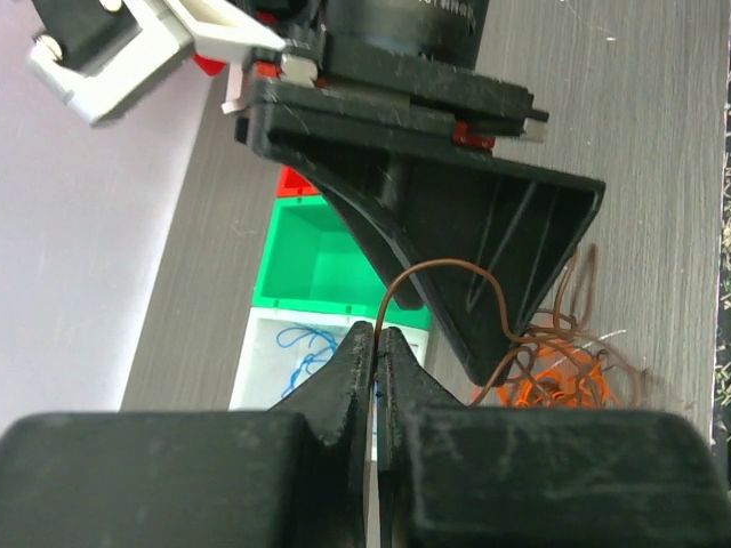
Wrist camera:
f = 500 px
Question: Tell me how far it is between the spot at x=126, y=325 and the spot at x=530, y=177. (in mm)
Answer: approximately 730 mm

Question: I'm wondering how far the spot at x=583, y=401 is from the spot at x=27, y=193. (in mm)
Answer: approximately 677 mm

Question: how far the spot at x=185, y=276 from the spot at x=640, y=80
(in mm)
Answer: approximately 605 mm

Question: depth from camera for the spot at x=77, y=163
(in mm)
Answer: approximately 676 mm

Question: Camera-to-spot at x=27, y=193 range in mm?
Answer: approximately 629 mm

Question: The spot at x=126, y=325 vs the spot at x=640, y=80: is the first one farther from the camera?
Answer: yes

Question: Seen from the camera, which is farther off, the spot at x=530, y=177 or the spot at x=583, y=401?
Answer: the spot at x=583, y=401

